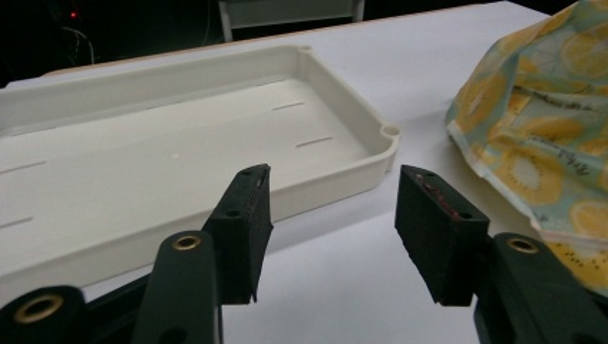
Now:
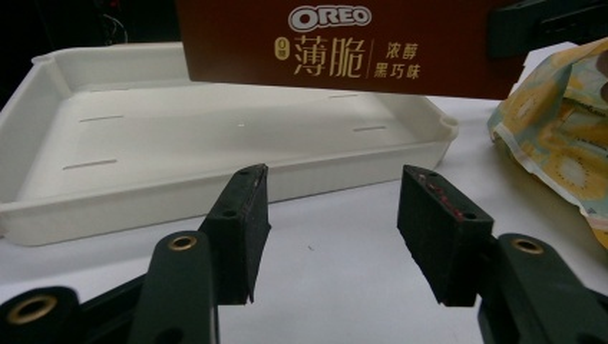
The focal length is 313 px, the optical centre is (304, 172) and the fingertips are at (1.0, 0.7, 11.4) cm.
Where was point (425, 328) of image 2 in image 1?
out of view
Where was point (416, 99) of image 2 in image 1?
[359, 105]
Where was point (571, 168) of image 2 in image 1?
[524, 169]
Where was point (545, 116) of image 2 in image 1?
[495, 112]
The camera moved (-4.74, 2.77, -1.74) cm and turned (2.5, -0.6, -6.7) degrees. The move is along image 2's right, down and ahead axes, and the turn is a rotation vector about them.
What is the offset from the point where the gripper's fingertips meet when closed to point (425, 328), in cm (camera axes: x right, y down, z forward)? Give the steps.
In image 1: out of view, so can't triangulate
Depth by eye ≈ 16.4 cm
Right of the camera = (x - centre x) * depth / focal length = (425 - 304) * 16.4 / 313 = 6.3 cm
Down from the camera = (y - centre y) * depth / focal length = (328 - 172) * 16.4 / 313 = 8.2 cm
Offset = (right, down, depth) - fingertips = (6.3, 8.2, 16.4) - (1.0, 0.7, 11.4) = (5.3, 7.5, 5.0) cm
Would the fingertips close on that exact spot? no
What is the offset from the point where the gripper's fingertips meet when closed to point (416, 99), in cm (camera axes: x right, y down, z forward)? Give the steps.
In image 1: (359, 105)
Lens distortion: small
With the camera's turn undone = (359, 105) rotated by (-2.5, 0.6, 6.7) degrees = (369, 126)
Parallax in x = 369 - 416 = -47 px
Pixels from centre = 369 - 304 = 65 px
Depth = (focal length * move right - pixels from centre * move ahead) / parallax = (313 * (-4.74) - 65 * (-1.74)) / (-47) = (-1483.62 - (-113.1)) / (-47) = -1370.52 / (-47) = 29.2 cm
Right of the camera = (x - centre x) * depth / focal length = (416 - 304) * 29.2 / 313 = 10.4 cm
Down from the camera = (y - centre y) * depth / focal length = (99 - 172) * 29.2 / 313 = -6.8 cm
Offset = (right, down, depth) - fingertips = (10.4, -6.8, 29.2) - (1.0, 0.7, 11.4) = (9.4, -7.5, 17.8) cm
Would the fingertips close on that exact spot? no
